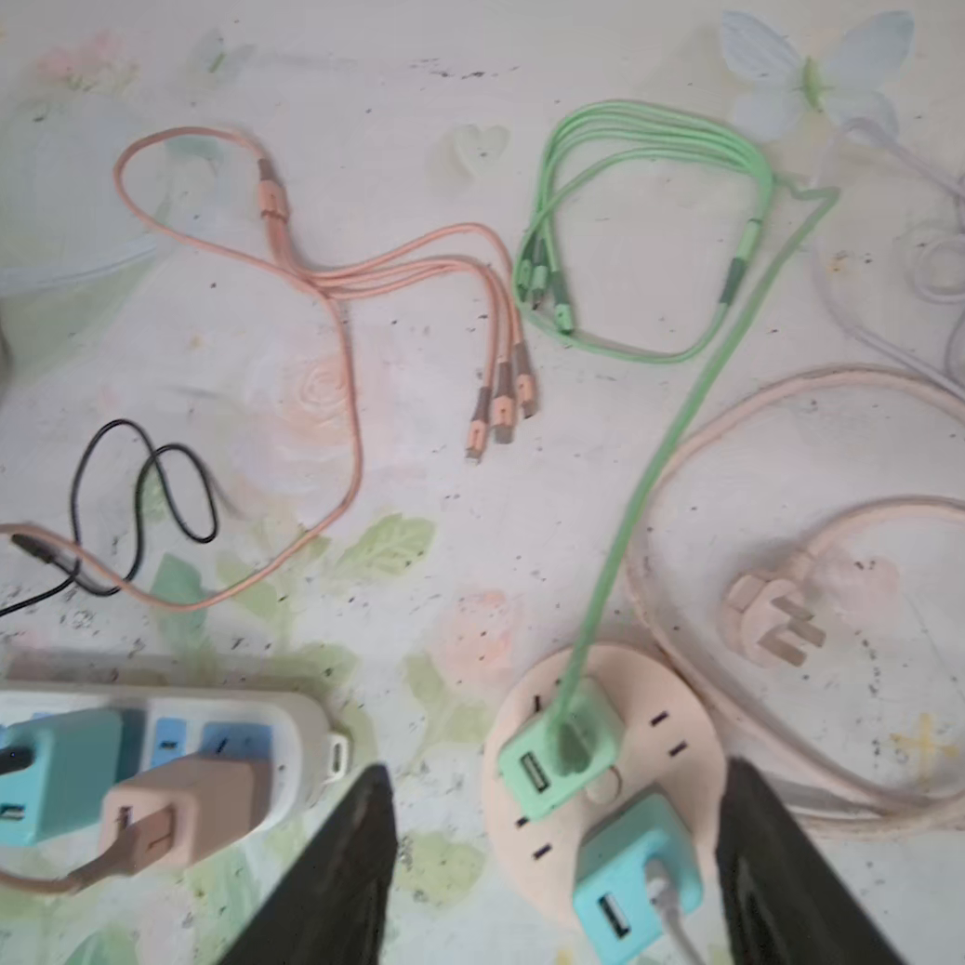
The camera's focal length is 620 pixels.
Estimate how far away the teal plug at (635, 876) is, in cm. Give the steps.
Physical span ≈ 4.4 cm
Endpoints: (579, 920), (690, 835)
Apparent span = √((690 - 579)² + (920 - 835)²) = 140 px
Depth = focal length · physical span / apparent span = 620 · 4.4 / 140 = 19.5 cm
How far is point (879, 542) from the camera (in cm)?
28.4
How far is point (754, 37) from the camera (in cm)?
35.6
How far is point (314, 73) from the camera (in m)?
0.396
